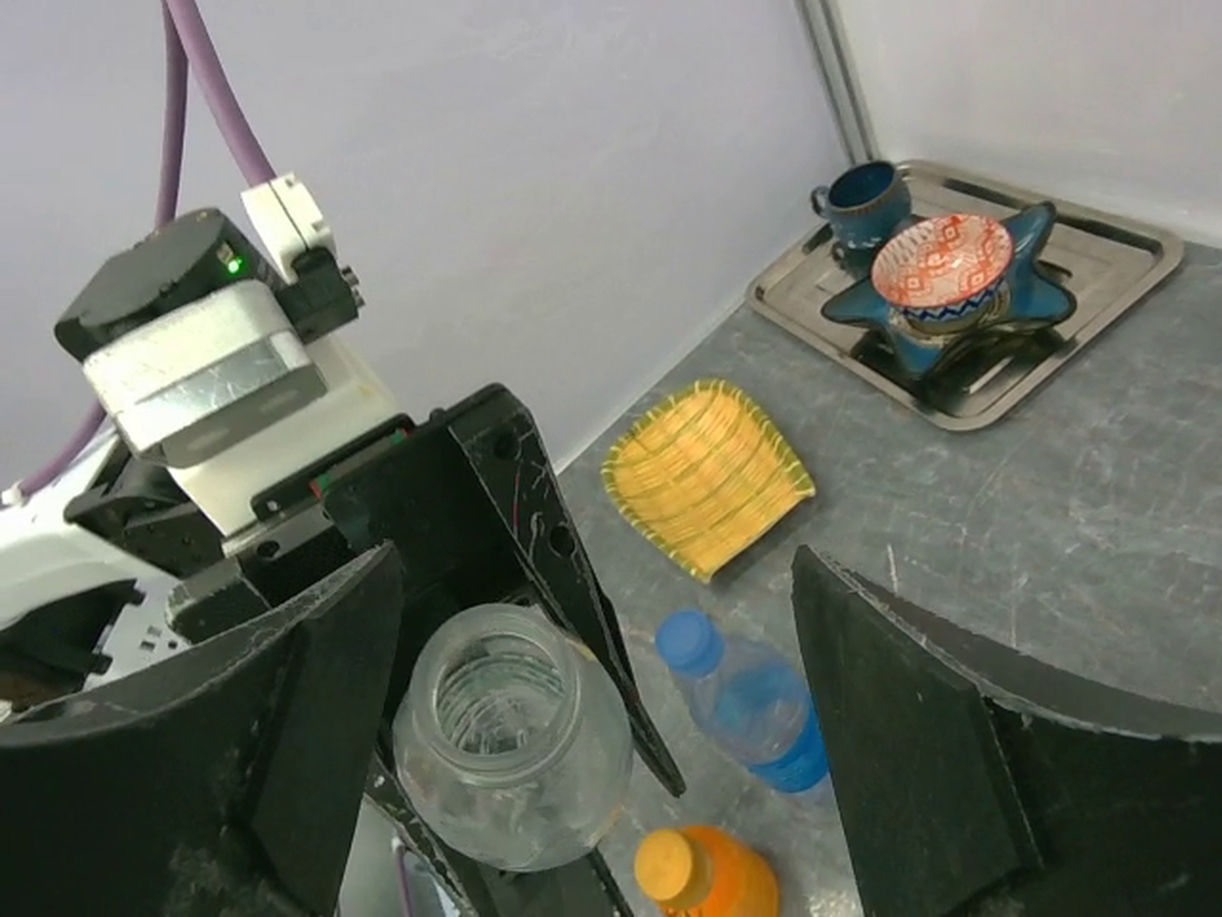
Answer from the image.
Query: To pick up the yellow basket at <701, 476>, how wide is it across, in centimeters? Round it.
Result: 16
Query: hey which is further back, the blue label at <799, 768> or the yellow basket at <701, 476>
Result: yellow basket
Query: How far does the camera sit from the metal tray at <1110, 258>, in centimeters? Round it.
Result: 65
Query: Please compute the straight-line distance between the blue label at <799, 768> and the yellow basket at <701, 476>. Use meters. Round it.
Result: 0.33
